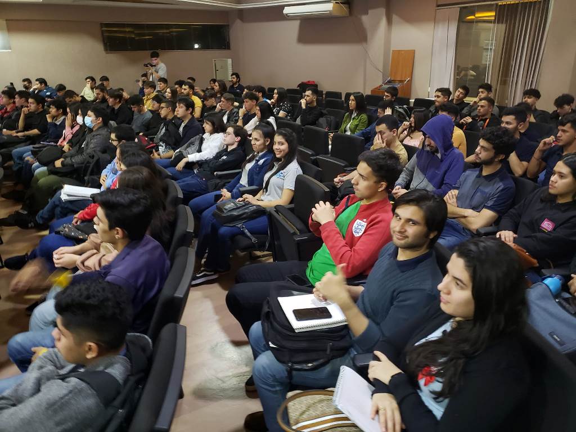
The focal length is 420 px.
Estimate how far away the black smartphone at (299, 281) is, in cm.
218.0
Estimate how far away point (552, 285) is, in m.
1.862
